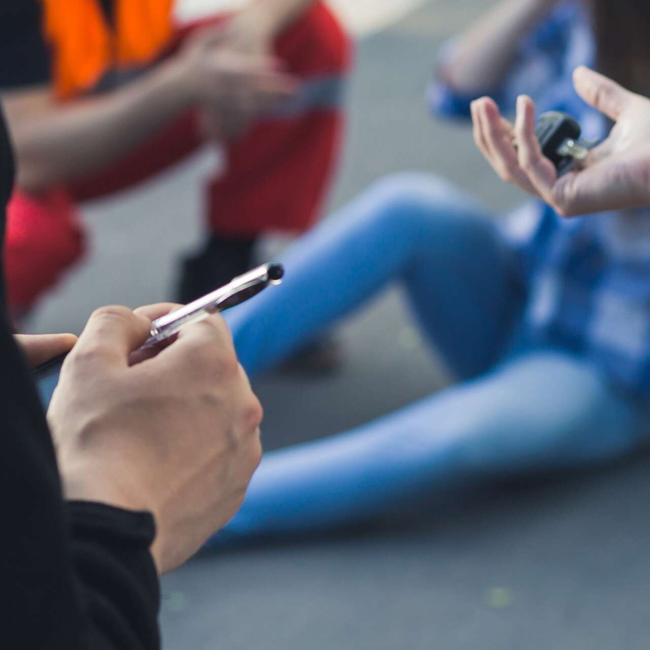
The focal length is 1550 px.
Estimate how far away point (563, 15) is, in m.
1.397
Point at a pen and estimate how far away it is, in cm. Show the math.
Location: (202, 306)
Endpoints: (36, 374), (282, 271)
Apparent span = √((282 - 36)² + (374 - 271)²) = 267 px
Physical span ≈ 14.4 cm
Distance = focal length × physical span / apparent span = 1550 × 14.4 / 267 = 83.6 cm
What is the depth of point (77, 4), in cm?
160.1
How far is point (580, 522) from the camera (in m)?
1.367
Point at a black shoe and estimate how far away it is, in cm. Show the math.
Location: (214, 266)
Endpoints: (177, 292), (256, 238)
Apparent span = √((256 - 177)² + (292 - 238)²) = 96 px
Physical span ≈ 10.4 cm
Distance = focal length × physical span / apparent span = 1550 × 10.4 / 96 = 167.9 cm
